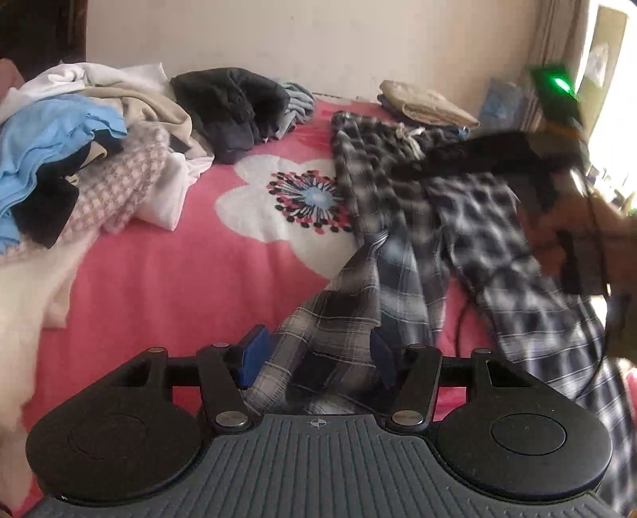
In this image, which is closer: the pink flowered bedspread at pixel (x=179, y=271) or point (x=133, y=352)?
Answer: point (x=133, y=352)
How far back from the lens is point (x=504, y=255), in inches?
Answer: roughly 13.5 inches
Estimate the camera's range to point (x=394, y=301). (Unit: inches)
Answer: roughly 10.4 inches
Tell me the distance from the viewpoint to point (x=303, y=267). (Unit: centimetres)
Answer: roughly 27.5 centimetres
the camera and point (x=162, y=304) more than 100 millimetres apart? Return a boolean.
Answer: true
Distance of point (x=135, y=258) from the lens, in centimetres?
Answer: roughly 23.9 centimetres
